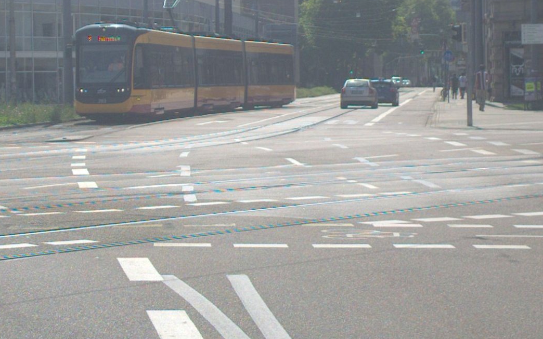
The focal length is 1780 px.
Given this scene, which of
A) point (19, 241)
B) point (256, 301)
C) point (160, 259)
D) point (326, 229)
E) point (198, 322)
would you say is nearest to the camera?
point (198, 322)

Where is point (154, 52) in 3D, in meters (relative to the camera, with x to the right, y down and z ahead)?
(-4.07, -4.05, 61.69)

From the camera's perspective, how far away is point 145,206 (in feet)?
65.8

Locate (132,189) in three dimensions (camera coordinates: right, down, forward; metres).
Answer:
(-1.79, 0.26, 22.89)

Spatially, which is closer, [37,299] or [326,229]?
[37,299]

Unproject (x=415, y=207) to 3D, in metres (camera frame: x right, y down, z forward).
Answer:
(1.56, 0.41, 19.49)

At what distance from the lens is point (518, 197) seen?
2099 cm

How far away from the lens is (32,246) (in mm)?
15279

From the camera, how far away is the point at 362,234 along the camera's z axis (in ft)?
54.1

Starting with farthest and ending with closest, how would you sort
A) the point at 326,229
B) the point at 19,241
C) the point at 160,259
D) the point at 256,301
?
1. the point at 326,229
2. the point at 19,241
3. the point at 160,259
4. the point at 256,301

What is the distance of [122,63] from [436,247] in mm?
46978

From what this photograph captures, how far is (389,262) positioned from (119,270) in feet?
7.30

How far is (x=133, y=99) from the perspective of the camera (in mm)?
60266

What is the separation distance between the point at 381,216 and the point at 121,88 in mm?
42670

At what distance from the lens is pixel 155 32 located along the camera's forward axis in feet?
201

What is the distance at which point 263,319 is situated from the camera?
11192 mm

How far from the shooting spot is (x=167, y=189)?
2279cm

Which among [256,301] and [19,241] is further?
[19,241]

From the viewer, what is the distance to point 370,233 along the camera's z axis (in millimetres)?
16539

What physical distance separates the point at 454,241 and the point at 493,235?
58 cm

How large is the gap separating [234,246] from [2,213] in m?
4.61

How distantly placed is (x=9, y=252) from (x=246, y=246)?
2.07 metres
